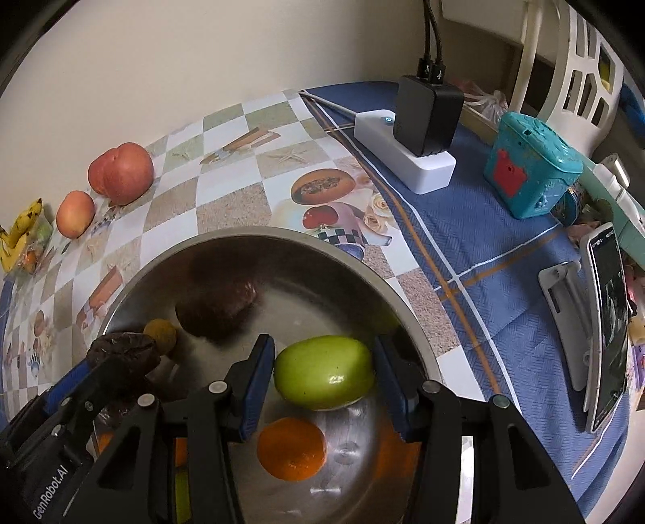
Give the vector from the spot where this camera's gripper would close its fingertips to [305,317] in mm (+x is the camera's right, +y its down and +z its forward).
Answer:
(-11, -11, 24)

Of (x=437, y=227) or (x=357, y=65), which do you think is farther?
(x=357, y=65)

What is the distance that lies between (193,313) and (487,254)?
21.4 cm

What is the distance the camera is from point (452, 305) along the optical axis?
5.71 inches

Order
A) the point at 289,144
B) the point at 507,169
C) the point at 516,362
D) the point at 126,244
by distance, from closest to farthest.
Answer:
the point at 516,362
the point at 507,169
the point at 126,244
the point at 289,144

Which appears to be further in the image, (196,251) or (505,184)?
(505,184)

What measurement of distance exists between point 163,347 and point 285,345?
8.7cm

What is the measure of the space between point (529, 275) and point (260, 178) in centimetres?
24.9

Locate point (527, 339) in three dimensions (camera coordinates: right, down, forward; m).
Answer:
(0.149, 0.045, 0.128)

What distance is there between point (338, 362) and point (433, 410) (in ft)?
0.171

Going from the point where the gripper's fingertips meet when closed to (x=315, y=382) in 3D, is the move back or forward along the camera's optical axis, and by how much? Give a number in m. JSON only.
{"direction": "back", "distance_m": 0.023}

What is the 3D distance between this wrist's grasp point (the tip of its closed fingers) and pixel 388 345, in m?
0.039

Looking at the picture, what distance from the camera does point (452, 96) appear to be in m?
0.129

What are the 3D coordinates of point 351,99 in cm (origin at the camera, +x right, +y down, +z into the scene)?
(4.5, -26.5, 29.8)

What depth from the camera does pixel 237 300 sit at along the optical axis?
0.148 metres

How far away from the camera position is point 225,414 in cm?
6.8

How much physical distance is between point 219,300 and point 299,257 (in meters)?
0.058

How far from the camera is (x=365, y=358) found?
0.113 metres

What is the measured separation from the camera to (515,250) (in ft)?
0.529

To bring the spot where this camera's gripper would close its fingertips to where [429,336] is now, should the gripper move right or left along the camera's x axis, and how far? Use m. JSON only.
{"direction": "right", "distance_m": 0.066}

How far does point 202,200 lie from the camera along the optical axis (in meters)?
0.203

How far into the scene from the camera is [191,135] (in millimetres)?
289

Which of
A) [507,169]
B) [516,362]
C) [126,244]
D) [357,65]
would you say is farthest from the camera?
[357,65]

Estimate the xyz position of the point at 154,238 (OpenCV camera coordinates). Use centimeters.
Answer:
(-15.7, -3.6, 19.1)

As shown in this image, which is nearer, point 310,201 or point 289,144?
point 310,201

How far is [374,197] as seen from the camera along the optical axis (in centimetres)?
18.4
